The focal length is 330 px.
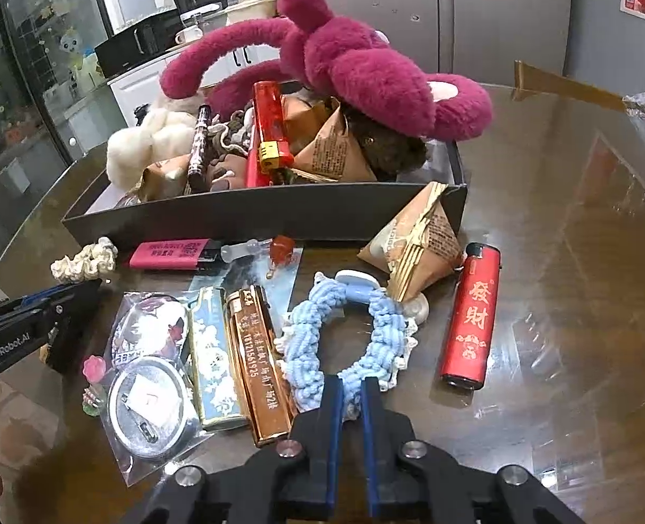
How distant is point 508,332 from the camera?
0.453 ft

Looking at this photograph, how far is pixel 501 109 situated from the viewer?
0.31 metres

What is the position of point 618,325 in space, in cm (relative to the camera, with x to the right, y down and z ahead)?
(16.6, 3.1, 12.4)

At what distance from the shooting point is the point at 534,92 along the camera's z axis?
35.8 cm

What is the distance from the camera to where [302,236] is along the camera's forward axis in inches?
7.47

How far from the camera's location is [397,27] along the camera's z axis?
902mm

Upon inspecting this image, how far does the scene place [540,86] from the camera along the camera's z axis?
373mm

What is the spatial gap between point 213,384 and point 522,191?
9.33 inches

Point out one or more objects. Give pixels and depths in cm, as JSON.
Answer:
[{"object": "blue knitted scrunchie", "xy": [350, 325], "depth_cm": 15.7}]

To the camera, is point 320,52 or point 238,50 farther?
point 238,50

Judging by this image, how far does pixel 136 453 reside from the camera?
11.8cm

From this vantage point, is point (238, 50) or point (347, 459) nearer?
point (347, 459)

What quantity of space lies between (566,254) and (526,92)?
1.109 ft

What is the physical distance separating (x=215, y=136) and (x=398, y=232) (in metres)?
0.15

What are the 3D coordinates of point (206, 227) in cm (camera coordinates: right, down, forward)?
(-7.4, -2.3, 19.7)

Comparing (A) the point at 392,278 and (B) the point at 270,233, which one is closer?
(A) the point at 392,278

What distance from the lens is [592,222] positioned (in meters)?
0.18

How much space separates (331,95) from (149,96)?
1.89m
